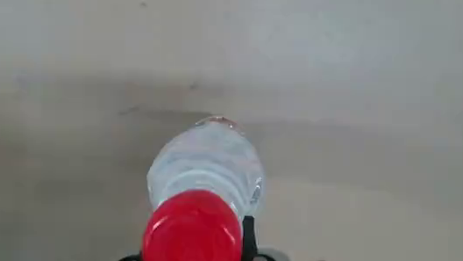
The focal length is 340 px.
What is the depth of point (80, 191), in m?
0.394
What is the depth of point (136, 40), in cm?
36.3
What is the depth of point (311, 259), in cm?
39.2
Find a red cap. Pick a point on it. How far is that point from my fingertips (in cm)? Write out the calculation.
Where the fingertips would meet: at (206, 230), depth ≈ 15.6 cm
Red cap: at (191, 248), depth ≈ 11.5 cm
Ahead = object depth - fingertip depth = 11.5 - 15.6 = -4.1 cm
Right of the fingertips ≈ -0.3 cm
Down from the fingertips ≈ -0.8 cm
Distance = √(ahead² + right² + down²) = √((-4.1)² + (-0.3)² + (-0.8)²) = 4.2 cm
